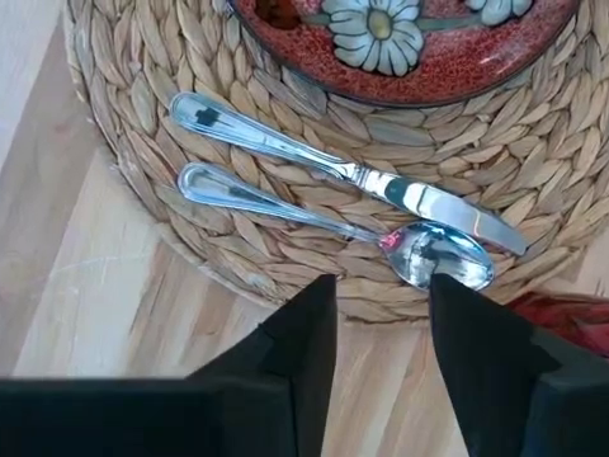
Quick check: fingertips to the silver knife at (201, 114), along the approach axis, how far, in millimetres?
138 millimetres more.
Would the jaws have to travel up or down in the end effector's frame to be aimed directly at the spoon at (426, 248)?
In the tool frame, pointing straight at the spoon at (426, 248) requires the gripper to move down.
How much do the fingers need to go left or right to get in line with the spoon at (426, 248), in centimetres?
3.2 centimetres to the right to line up with the spoon at (426, 248).
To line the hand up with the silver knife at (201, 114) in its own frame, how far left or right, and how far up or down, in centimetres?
To center the silver knife at (201, 114) on the tool axis, the gripper moves 9.0 centimetres to the left and 3.5 centimetres up.
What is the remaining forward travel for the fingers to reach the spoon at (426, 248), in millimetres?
Estimated 104 millimetres.
